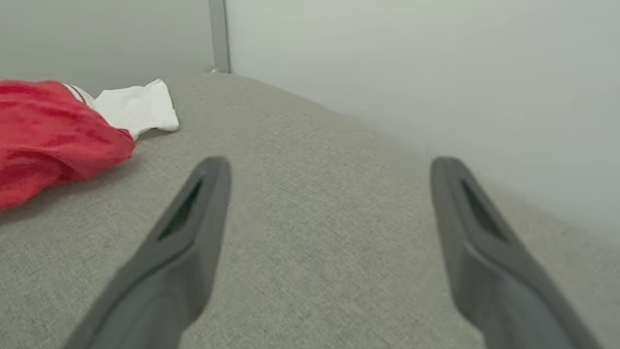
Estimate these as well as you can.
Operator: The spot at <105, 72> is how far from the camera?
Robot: 77.8 centimetres
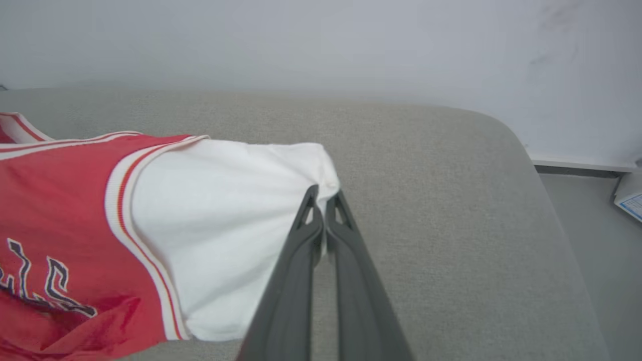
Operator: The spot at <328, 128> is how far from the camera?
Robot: 37.9 centimetres
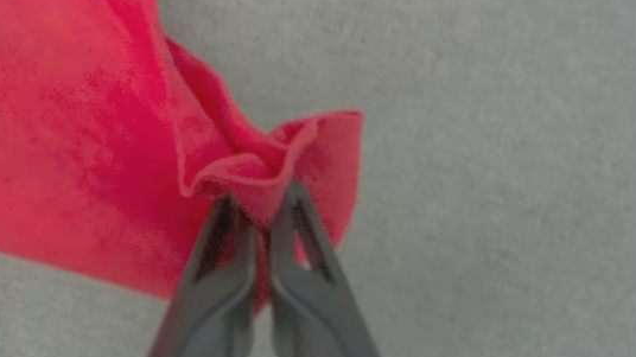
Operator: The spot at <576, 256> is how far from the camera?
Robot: 24.4 centimetres
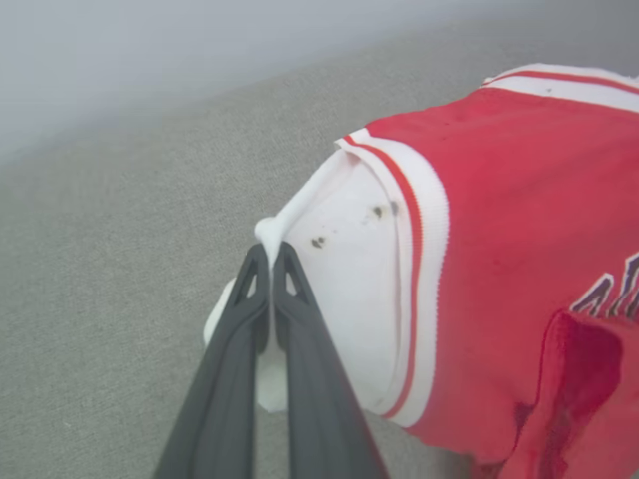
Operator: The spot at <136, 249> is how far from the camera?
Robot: 27.2 centimetres
